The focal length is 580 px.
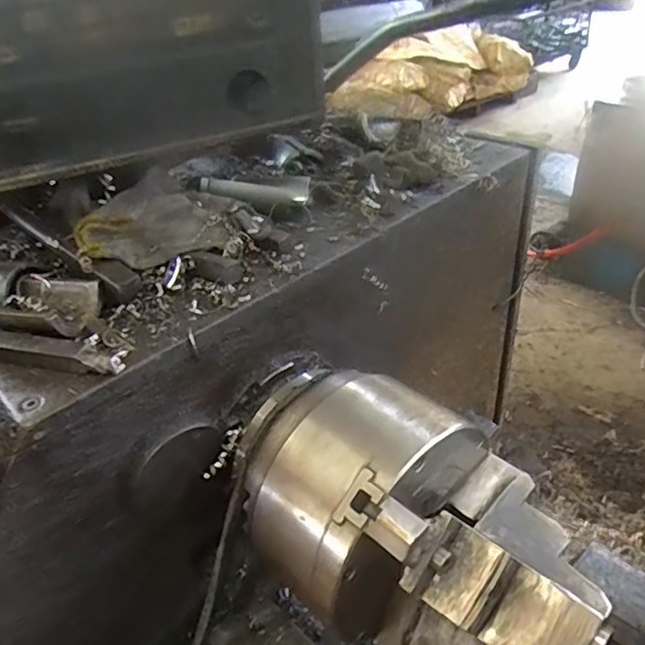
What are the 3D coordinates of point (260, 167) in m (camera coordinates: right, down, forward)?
(-0.076, -0.190, 0.705)

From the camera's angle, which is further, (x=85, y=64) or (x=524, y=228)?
(x=524, y=228)

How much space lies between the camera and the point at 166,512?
20.34 inches

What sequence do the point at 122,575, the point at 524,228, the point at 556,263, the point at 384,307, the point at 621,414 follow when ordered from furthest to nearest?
the point at 556,263 > the point at 621,414 > the point at 524,228 > the point at 384,307 > the point at 122,575

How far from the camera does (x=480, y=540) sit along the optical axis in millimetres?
404

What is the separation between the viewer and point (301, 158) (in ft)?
2.302

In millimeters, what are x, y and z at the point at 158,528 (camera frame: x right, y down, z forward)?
(-148, 186, 521)

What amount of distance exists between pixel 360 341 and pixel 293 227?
143 mm

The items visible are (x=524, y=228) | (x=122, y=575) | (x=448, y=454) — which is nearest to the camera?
(x=448, y=454)

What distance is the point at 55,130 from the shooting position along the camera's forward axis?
0.536 m

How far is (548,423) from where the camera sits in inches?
74.75

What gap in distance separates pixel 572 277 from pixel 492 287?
183.6 cm

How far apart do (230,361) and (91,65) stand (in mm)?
285

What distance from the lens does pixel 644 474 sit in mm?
1644

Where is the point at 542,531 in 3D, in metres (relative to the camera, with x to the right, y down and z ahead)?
(0.172, 0.163, 0.451)

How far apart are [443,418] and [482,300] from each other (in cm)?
38.2

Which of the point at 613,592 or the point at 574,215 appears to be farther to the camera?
the point at 574,215

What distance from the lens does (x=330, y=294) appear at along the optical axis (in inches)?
22.75

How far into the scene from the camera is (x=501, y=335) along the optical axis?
0.907 metres

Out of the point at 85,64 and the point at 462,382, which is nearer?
the point at 85,64

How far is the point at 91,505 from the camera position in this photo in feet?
1.539

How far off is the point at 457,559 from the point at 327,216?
37.2 centimetres

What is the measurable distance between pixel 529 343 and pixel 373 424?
1.940 metres
